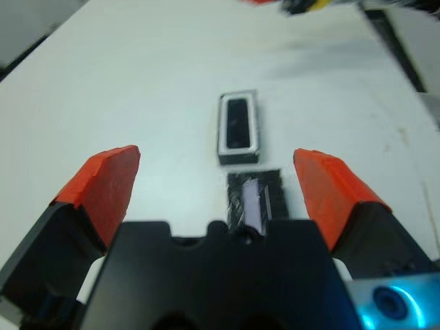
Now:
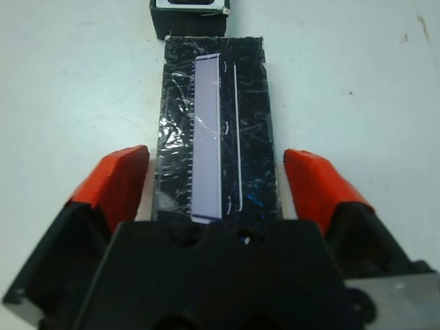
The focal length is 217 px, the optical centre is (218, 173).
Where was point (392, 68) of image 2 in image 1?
[378, 171]
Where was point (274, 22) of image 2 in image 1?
[290, 148]
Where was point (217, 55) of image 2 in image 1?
[256, 180]
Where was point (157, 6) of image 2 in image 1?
[219, 151]
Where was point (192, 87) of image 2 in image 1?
[242, 202]
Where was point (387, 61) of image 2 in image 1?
[373, 167]
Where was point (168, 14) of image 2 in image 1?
[226, 156]
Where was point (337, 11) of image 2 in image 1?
[332, 136]
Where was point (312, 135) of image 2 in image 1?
hidden
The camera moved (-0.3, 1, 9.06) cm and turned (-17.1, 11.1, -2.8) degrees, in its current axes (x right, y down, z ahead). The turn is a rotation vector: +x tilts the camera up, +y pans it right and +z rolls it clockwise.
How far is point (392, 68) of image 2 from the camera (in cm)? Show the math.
Match in image 1: (378, 171)
Lens distortion: small
Without the rotation = (378, 171) rotated by (17.1, -11.1, 2.8) degrees = (327, 114)
Parallax in x = 327 - 392 = -65 px
Pixels from centre = 327 - 218 = 109 px
Depth = (focal length * move right - pixels from centre * move ahead) / parallax = (217 * (-0.3) - 109 * 9.06) / (-65) = (-65.1 - 987.54) / (-65) = -1052.64 / (-65) = 16.2 cm
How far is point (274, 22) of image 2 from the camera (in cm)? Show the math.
Match in image 1: (290, 148)
Lens distortion: small
Without the rotation = (290, 148) rotated by (17.1, -11.1, 2.8) degrees = (252, 83)
Parallax in y = 83 - 22 = 61 px
Pixels from centre = 83 - 173 = -90 px
Depth = (focal length * move down - pixels from centre * move ahead) / parallax = (217 * 1 - (-90) * 9.06) / 61 = (217 - (-815.4)) / 61 = 1032.4 / 61 = 16.9 cm
